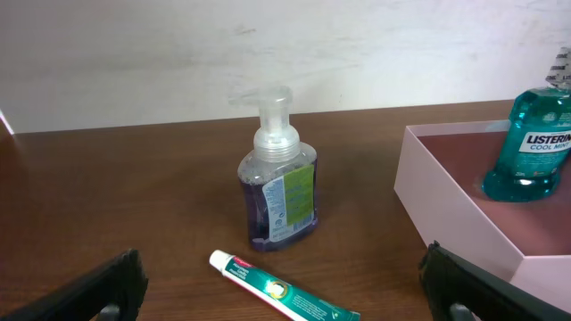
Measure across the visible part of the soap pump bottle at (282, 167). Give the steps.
Real size ≈ 7.2 cm
Edges: (238, 174), (316, 162)
Apparent size = √((316 − 238)² + (174 − 162)²) = 79 px
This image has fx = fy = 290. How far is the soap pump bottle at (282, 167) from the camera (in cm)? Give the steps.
Distance = focal length × real size ÷ apparent size = 290 × 7.2 ÷ 79 = 26.4 cm
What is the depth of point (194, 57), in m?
0.547
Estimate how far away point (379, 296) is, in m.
0.258
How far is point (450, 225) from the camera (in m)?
0.252
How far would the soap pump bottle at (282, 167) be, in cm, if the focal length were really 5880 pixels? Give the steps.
Distance = focal length × real size ÷ apparent size = 5880 × 7.2 ÷ 79 = 535.9 cm
